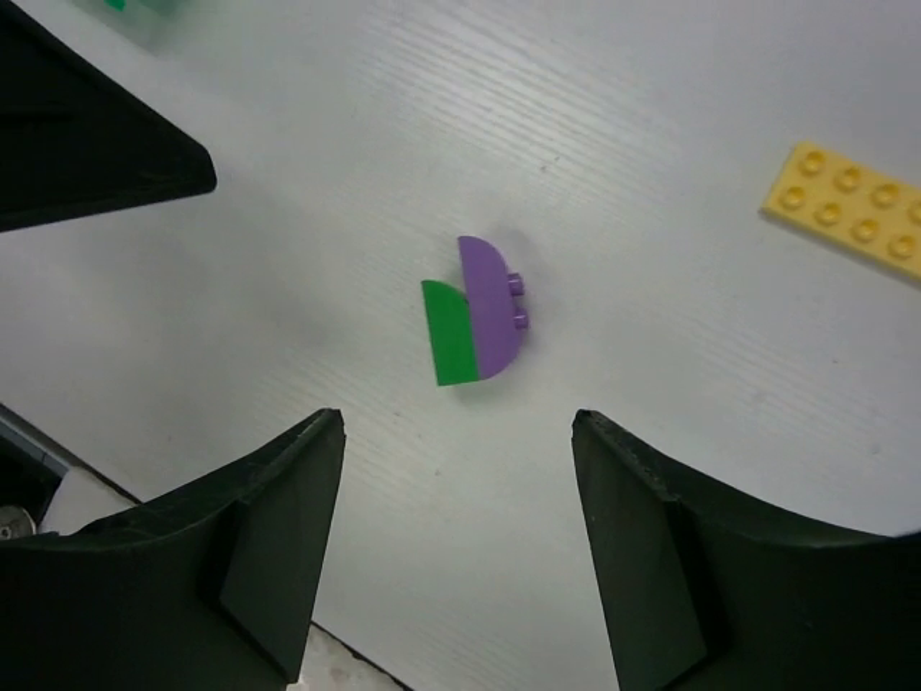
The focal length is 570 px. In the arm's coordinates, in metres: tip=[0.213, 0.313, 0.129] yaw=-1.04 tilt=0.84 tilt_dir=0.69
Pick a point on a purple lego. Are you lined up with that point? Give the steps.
Purple lego: pixel (497, 320)
Where the gripper would land if it went straight down: (506, 378)
Error right in the picture ≈ -0.001 m
Error up in the picture ≈ 0.028 m
Picture right, in the arm's axes = (cos(yaw), sin(yaw)) = (cos(-1.04), sin(-1.04)) = (0.506, -0.862)
Picture up, in the arm's axes = (-sin(yaw), cos(yaw)) = (0.862, 0.506)
Move = error right × picture right + error up × picture up = -0.001 × (0.506, -0.862) + 0.028 × (0.862, 0.506) = (0.024, 0.015) m
Target = tip + move = (0.213, 0.313) + (0.024, 0.015) = (0.237, 0.328) m
Length of the move = √(0.024² + 0.015²) = 0.028 m
Lined up (within 0.02 m)? 0.028 ≥ 0.02, so no
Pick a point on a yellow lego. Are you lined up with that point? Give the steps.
Yellow lego: pixel (829, 195)
Where the gripper would land if it went straight down: (506, 378)
Error right in the picture ≈ 0.138 m
Error up in the picture ≈ 0.080 m
Picture right, in the arm's axes = (cos(yaw), sin(yaw)) = (cos(-1.04), sin(-1.04)) = (0.506, -0.862)
Picture up, in the arm's axes = (-sin(yaw), cos(yaw)) = (0.862, 0.506)
Move = error right × picture right + error up × picture up = 0.138 × (0.506, -0.862) + 0.080 × (0.862, 0.506) = (0.139, -0.078) m
Target = tip + move = (0.213, 0.313) + (0.139, -0.078) = (0.352, 0.235) m
Length of the move = √(0.139² + (-0.078)²) = 0.159 m
Lined up (within 0.02 m)? 0.159 ≥ 0.02, so no
